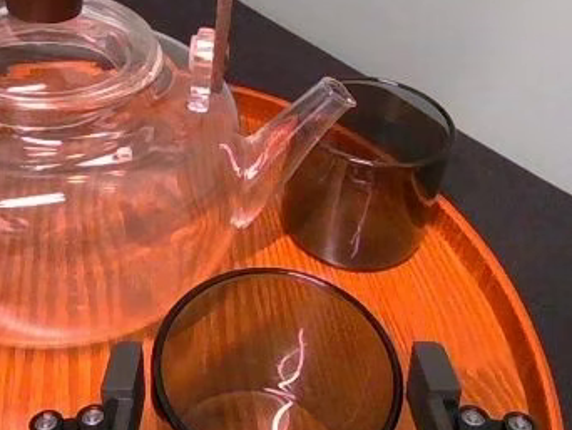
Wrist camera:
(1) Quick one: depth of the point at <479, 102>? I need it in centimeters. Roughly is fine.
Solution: That's 40 cm.
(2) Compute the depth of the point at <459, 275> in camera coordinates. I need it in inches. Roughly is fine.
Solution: 12 in, roughly.
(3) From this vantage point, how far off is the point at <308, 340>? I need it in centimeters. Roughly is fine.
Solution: About 21 cm from the camera.
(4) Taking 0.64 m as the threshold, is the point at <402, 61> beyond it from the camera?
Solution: nope
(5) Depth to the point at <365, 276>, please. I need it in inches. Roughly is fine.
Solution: 12 in.
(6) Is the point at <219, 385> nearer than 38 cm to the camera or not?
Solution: yep
